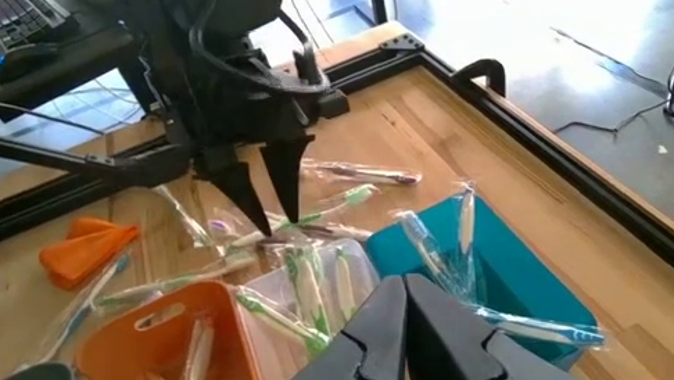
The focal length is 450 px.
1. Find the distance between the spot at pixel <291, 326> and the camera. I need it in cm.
37 centimeters or so.
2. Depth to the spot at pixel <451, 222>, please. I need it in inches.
17 inches, roughly.
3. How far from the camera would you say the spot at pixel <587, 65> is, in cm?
Close to 204 centimeters.
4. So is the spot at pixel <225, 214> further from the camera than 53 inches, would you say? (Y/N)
N
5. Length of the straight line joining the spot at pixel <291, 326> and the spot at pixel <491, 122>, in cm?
Around 40 centimeters, point to point.
